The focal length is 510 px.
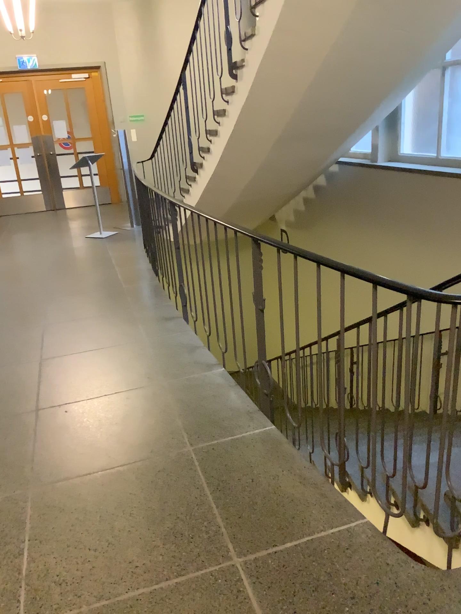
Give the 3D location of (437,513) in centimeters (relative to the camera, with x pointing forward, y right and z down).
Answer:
(181, 74, 76)

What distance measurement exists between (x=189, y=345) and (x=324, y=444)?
1.14 m

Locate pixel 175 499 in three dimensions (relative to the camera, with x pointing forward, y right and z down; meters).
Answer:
(2.01, -0.21, 0.78)

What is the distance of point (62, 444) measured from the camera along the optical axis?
241 cm

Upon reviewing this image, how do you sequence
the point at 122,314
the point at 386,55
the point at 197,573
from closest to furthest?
the point at 197,573 < the point at 386,55 < the point at 122,314

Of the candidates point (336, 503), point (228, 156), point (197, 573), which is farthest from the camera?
point (228, 156)

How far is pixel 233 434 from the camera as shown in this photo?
7.88ft

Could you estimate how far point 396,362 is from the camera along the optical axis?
208 centimetres

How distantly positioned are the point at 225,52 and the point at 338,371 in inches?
118

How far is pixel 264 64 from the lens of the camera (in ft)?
11.9

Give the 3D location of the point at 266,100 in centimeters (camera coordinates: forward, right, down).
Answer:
(400, 29, -157)

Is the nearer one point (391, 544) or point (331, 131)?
point (391, 544)

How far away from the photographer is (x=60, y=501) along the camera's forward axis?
2037 mm

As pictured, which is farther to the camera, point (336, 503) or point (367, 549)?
point (336, 503)

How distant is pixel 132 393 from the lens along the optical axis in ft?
9.30

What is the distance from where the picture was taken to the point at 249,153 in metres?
4.78

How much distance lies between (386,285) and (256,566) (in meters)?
1.04

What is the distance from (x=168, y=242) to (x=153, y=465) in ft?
6.85

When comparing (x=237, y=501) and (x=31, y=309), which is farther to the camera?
(x=31, y=309)

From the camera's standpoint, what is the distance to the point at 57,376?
3096 millimetres

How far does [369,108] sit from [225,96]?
121 centimetres

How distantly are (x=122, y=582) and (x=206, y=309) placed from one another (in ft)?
5.90

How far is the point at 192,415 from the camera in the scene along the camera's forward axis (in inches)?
102
